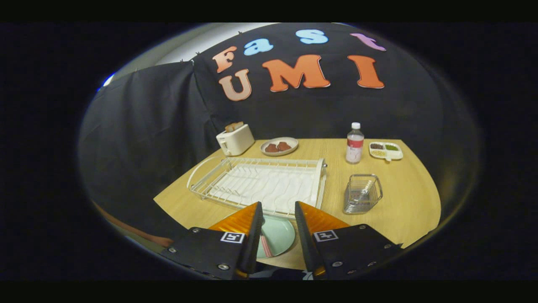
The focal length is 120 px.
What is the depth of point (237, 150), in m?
0.67
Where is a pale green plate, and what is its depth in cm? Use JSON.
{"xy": [279, 236], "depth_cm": 24.4}
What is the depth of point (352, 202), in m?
0.24
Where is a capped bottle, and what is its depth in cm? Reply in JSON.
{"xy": [355, 143], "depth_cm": 36.5}
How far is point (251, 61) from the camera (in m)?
0.57
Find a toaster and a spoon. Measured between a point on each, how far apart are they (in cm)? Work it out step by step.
Toaster: pixel (234, 139), depth: about 63.7 cm
Spoon: pixel (266, 245), depth: about 22.8 cm
Gap in the image plane: about 35.1 cm
Depth gap = 63.7 - 22.8 = 40.9 cm
Distance = sqrt(gap in the image plane^2 + depth gap^2) = sqrt(35.1^2 + 40.9^2) = 53.9 cm
